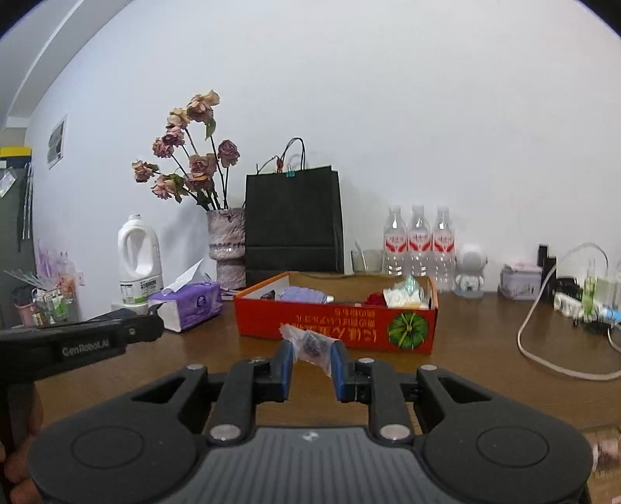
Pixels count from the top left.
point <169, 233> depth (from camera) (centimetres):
100.4
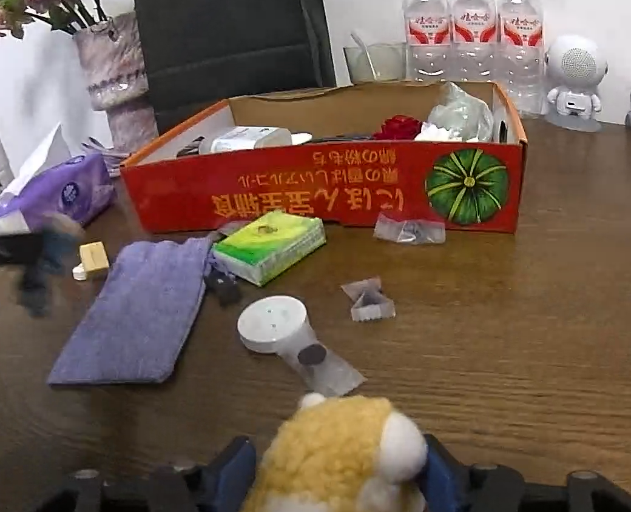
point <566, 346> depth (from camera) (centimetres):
20.7
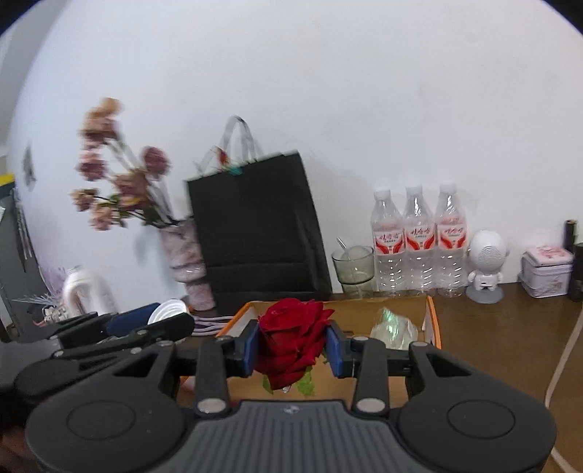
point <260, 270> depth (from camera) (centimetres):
53.4
